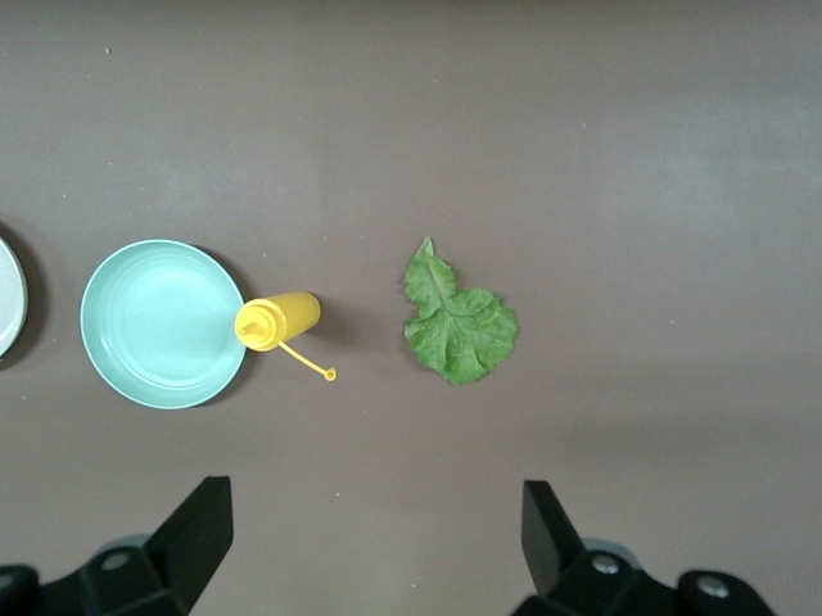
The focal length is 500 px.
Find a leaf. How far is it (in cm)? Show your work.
Position in the image: (464, 333)
Endpoints: (406, 283), (499, 362)
Span in pixels = √((499 − 406)² + (362 − 283)²) = 122 px
Physical span ≈ 14.1 cm
Distance = focal length × physical span / span in pixels = 500 × 14.1 / 122 = 57.8 cm
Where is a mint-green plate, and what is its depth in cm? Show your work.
Position in the image: (161, 302)
Endpoints: (163, 240), (163, 408)
Span in pixels = 408 − 240 = 168 px
Physical span ≈ 19.7 cm
Distance = focal length × physical span / span in pixels = 500 × 19.7 / 168 = 58.6 cm
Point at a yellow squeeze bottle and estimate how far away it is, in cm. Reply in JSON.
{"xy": [266, 321], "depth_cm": 43.5}
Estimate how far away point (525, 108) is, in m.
0.548
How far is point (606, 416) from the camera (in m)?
0.583
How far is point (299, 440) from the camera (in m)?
0.604
